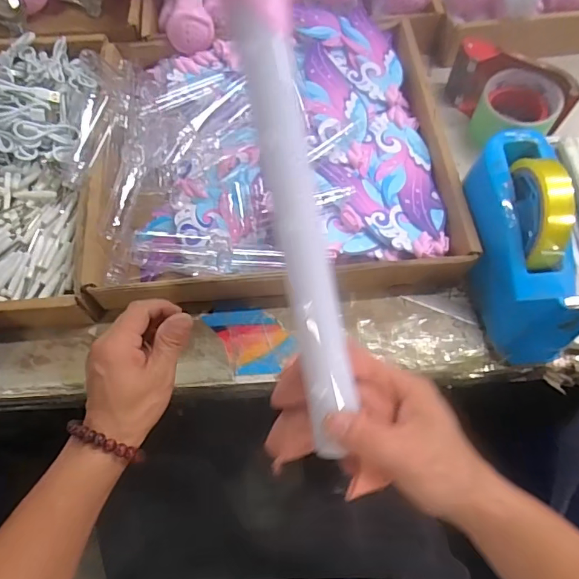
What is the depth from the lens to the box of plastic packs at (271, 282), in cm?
51.8
